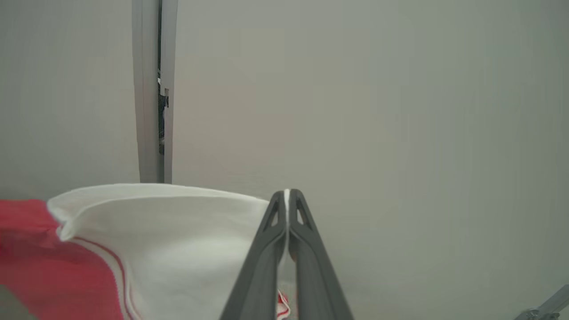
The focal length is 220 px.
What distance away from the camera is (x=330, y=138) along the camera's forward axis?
0.402 metres

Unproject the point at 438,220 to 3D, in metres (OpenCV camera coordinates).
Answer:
(0.316, 0.123, 0.439)

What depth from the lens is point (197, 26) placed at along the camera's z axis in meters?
0.354

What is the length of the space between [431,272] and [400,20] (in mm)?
523

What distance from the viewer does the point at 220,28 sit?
1.156ft

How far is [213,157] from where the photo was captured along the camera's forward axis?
0.443 metres

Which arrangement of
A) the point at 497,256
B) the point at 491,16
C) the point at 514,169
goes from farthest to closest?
1. the point at 497,256
2. the point at 514,169
3. the point at 491,16

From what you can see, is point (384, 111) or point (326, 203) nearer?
point (384, 111)

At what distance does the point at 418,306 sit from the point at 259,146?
56.0 cm

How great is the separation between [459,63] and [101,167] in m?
0.708

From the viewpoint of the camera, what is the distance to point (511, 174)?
1.268ft

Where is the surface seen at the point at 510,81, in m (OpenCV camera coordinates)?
(0.364, -0.127, 0.332)

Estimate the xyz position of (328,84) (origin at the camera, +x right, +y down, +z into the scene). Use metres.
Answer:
(0.077, -0.126, 0.367)

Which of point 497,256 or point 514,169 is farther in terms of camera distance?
point 497,256

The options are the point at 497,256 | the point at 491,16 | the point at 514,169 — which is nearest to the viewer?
the point at 491,16

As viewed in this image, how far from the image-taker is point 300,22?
0.338m

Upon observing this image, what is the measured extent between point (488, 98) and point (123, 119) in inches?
25.68

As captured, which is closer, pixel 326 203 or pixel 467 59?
pixel 467 59

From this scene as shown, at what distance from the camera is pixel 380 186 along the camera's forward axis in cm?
42.6

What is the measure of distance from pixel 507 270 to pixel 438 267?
15.9cm

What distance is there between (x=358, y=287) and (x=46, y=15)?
84.4 cm

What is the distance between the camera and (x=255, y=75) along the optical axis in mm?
375

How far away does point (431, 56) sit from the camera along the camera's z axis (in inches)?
13.17
